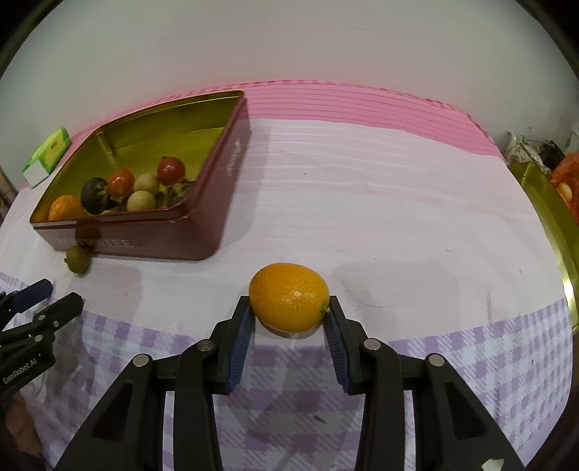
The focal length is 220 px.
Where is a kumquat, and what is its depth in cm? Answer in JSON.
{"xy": [290, 297], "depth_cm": 9.9}
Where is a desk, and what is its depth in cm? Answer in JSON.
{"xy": [362, 217], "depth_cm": 15.9}
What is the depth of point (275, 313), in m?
0.100
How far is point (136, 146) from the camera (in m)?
0.233
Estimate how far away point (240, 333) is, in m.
0.087
